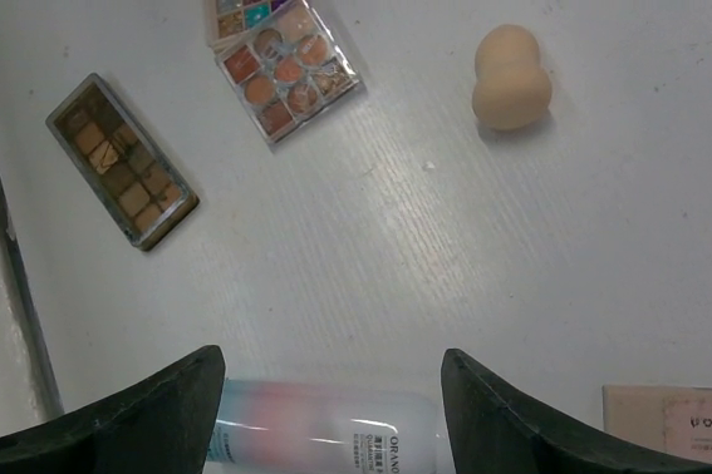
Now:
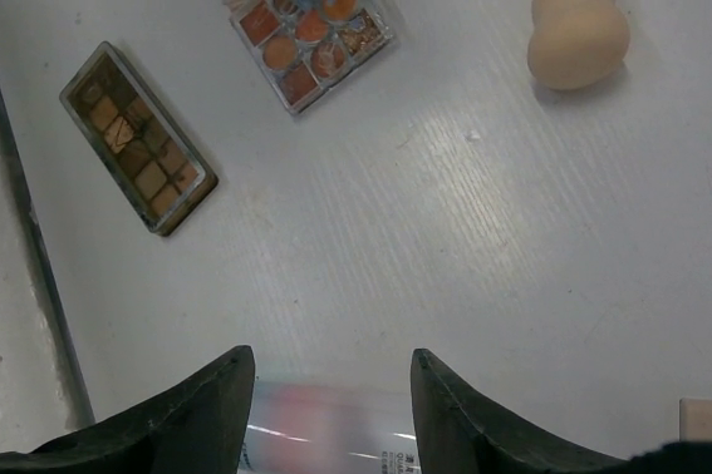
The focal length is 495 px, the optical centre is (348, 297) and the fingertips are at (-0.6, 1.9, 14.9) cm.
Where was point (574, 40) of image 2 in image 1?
[509, 90]
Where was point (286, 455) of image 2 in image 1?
[263, 447]
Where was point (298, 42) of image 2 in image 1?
[276, 81]
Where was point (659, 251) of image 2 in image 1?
[582, 263]
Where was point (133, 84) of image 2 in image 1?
[120, 112]
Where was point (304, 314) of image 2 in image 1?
[278, 320]
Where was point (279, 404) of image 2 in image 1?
[256, 398]
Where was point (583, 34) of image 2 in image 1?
[515, 86]
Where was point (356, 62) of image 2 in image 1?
[327, 101]
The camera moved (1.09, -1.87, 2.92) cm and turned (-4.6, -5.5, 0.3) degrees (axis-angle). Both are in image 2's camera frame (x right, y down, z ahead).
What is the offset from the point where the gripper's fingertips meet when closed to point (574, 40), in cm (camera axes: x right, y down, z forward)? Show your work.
In image 1: (509, 90)
Lens distortion: small
Corrected for the turn = (509, 90) rotated by (4.6, 5.5, -0.3) degrees = (570, 31)
Shift in y = 31 − 40 = -9 px, too small to triangulate
Depth by eye ≈ 19.9 cm
Right of the camera ≈ 9.2 cm
Down from the camera ≈ -10.5 cm
From the fingertips = (right, down, depth) − fingertips = (9.2, -10.5, 19.9) − (-0.6, 1.9, 14.9) = (9.8, -12.4, 5.0) cm
Would the fingertips close on that exact spot? no
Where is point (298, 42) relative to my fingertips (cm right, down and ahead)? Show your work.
In image 1: (276, 81)
Lens distortion: small
Corrected for the turn = (276, 81) rotated by (4.6, 5.5, -0.3) degrees = (321, 35)
Shift in x = 321 − 298 = 23 px
Pixels from centre = 321 − 348 = -27 px
Depth = (focal length × move right − pixels from centre × move ahead) ÷ shift = (495 × 1.09 − (-27) × 2.92) ÷ 23 = (539.55 − (-78.84)) ÷ 23 = 618.39 ÷ 23 = 26.9 cm
Right of the camera ≈ -2.8 cm
Down from the camera ≈ -14.0 cm
From the fingertips = (right, down, depth) − fingertips = (-2.8, -14.0, 26.9) − (-0.6, 1.9, 14.9) = (-2.2, -15.9, 12.0) cm
Would the fingertips close on that exact spot? no
